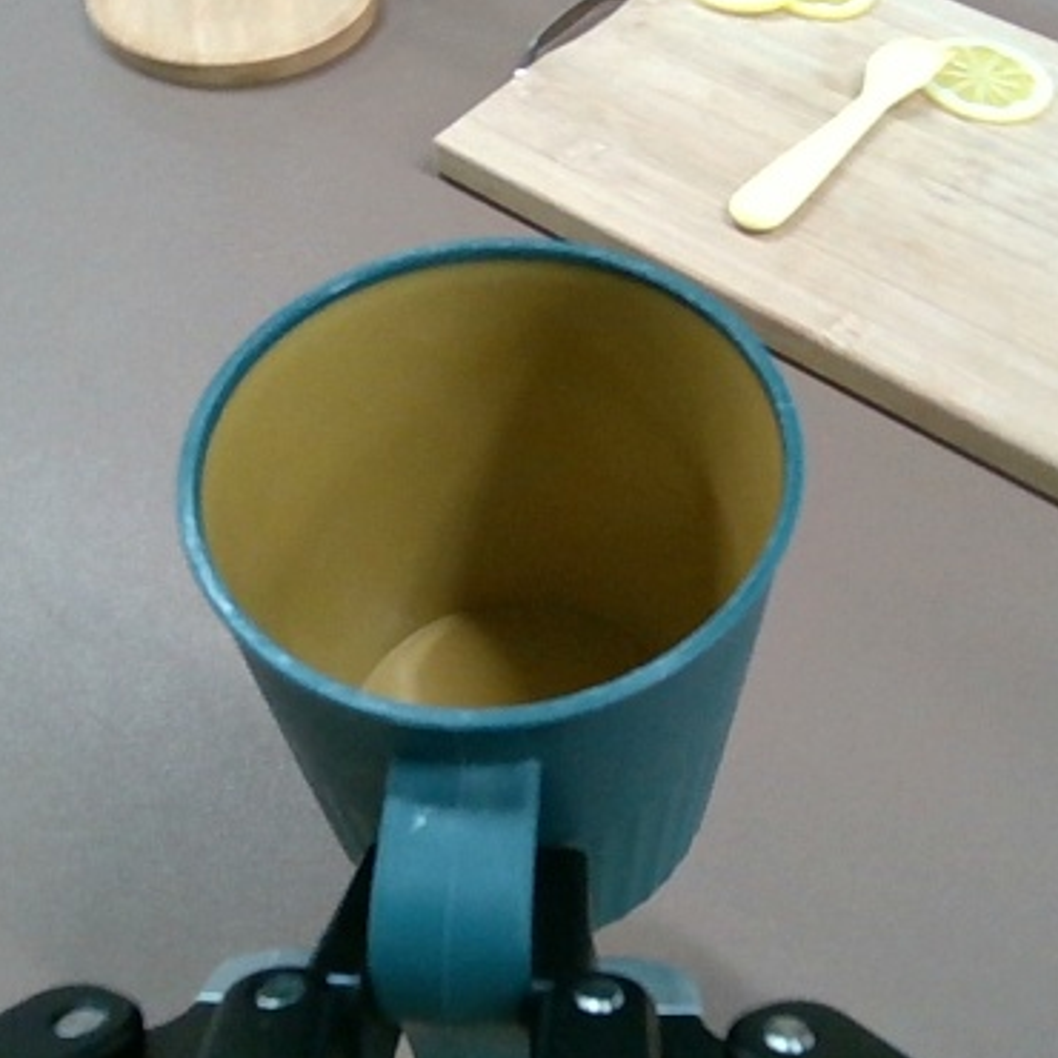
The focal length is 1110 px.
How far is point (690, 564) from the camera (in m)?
0.20
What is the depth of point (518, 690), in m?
0.23
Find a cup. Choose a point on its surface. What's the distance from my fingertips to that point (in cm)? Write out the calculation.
Where the fingertips would meet: at (471, 954), depth ≈ 16.4 cm
Cup: at (490, 481), depth ≈ 21.2 cm
Forward = object depth - fingertip depth = 21.2 - 16.4 = 4.8 cm
Right of the fingertips ≈ 0.1 cm
Down from the fingertips ≈ -7.2 cm
Total distance = √(forward² + right² + down²) = √(4.8² + 0.1² + (-7.2)²) = 8.7 cm
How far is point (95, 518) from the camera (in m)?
0.36
